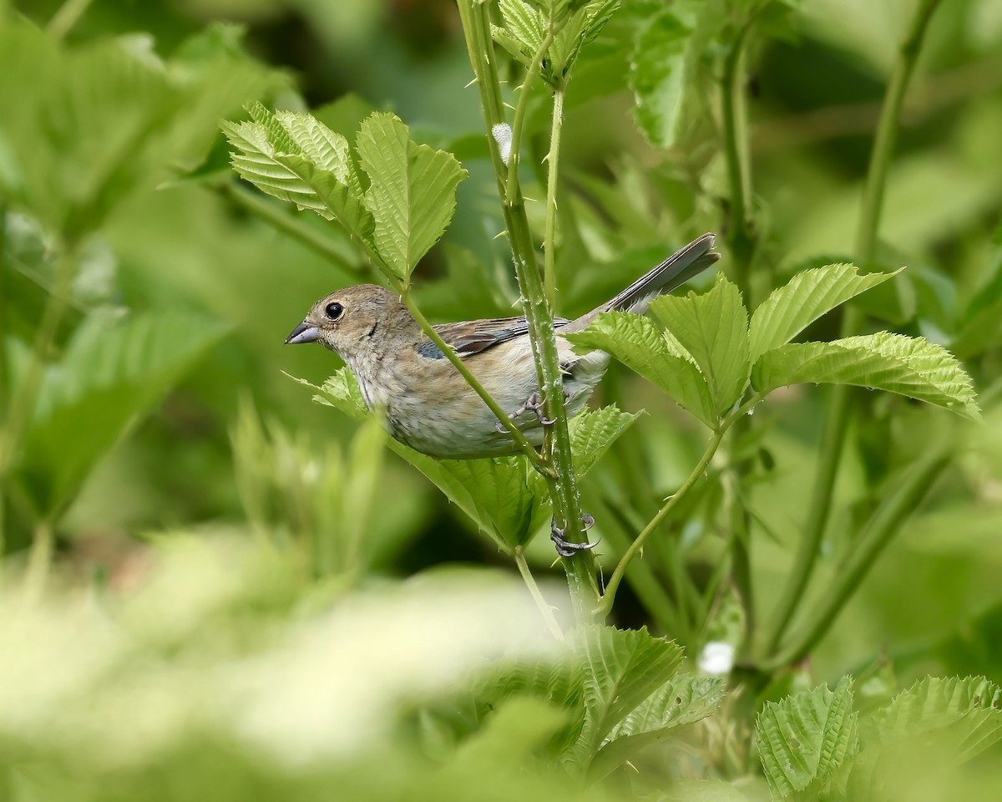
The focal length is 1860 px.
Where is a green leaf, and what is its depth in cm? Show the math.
Location: (490, 478)
Opposite edges: (295, 379), (586, 472)
Size in the image = √((586 - 295)² + (472 - 379)²) = 305 px
Real size ≈ 7.7 cm
Depth = focal length · real size / size in the image = 1860 · 7.7 / 305 = 47.0 cm
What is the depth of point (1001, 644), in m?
0.613
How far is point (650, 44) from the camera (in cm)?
54.3
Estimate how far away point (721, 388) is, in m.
0.426
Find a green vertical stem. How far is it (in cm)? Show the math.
Location: (741, 275)
Opposite edges: (741, 29), (746, 641)
Size in the image = √((746 - 741)² + (641 - 29)²) = 612 px
Real size ≈ 19.0 cm
Depth = focal length · real size / size in the image = 1860 · 19.0 / 612 = 57.7 cm
